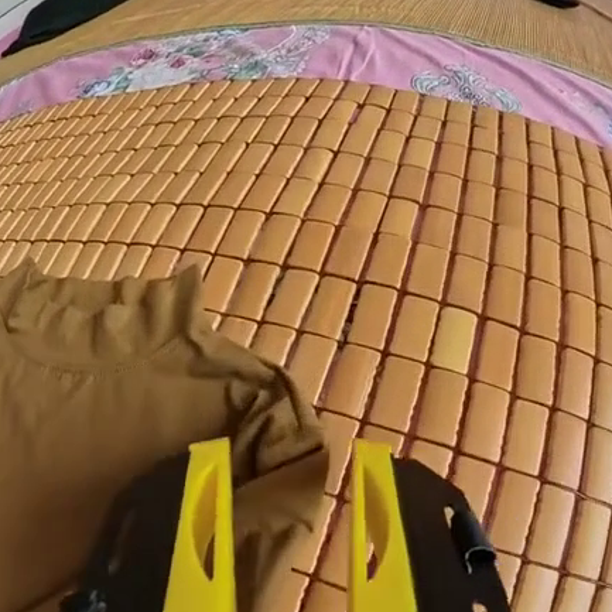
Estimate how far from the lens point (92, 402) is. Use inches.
Measured from the camera, point (92, 402) is 8 inches away.
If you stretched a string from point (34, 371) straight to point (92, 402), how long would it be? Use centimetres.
The direct distance between point (34, 371) and point (92, 402) works out to 6 centimetres.
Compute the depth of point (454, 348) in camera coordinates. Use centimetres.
The camera is separated from point (454, 348) by 20 centimetres.
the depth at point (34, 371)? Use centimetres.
Relative to the camera, point (34, 371) sits at a depth of 23 centimetres.
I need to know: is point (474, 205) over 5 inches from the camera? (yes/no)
Yes.
